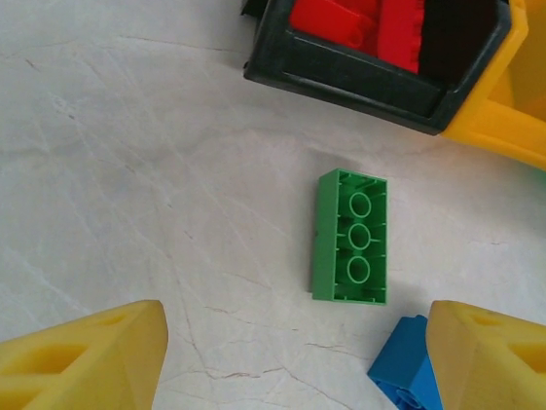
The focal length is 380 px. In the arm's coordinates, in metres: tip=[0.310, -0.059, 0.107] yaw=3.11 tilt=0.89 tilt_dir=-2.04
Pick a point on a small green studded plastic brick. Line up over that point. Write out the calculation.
Small green studded plastic brick: pixel (350, 242)
Where the gripper would land: (201, 315)
Offset right in the picture ≈ 0.064 m
Offset up in the picture ≈ 0.033 m
Picture right, in the arm's axes = (cos(yaw), sin(yaw)) = (cos(3.11), sin(3.11)) = (-1.000, 0.032)
Picture up, in the arm's axes = (-sin(yaw), cos(yaw)) = (-0.032, -1.000)
Move = offset right × picture right + offset up × picture up = 0.064 × (-1.000, 0.032) + 0.033 × (-0.032, -1.000) = (-0.065, -0.031) m
Goal = tip + move = (0.310, -0.059) + (-0.065, -0.031) = (0.245, -0.090) m
Length of the move = √((-0.065)² + (-0.031)²) = 0.072 m
Lined up before the move (within 0.02 m)? 0.072 ≥ 0.02, so no
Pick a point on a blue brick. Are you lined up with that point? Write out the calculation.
Blue brick: pixel (402, 373)
Where the gripper would land: (201, 315)
Offset right in the picture ≈ 0.091 m
Offset up in the picture ≈ -0.027 m
Picture right, in the arm's axes = (cos(yaw), sin(yaw)) = (cos(3.11), sin(3.11)) = (-1.000, 0.032)
Picture up, in the arm's axes = (-sin(yaw), cos(yaw)) = (-0.032, -1.000)
Move = offset right × picture right + offset up × picture up = 0.091 × (-1.000, 0.032) + (-0.027) × (-0.032, -1.000) = (-0.090, 0.030) m
Goal = tip + move = (0.310, -0.059) + (-0.090, 0.030) = (0.220, -0.029) m
Length of the move = √((-0.090)² + 0.030²) = 0.095 m
Lined up (within 0.02 m)? 0.095 ≥ 0.02, so no
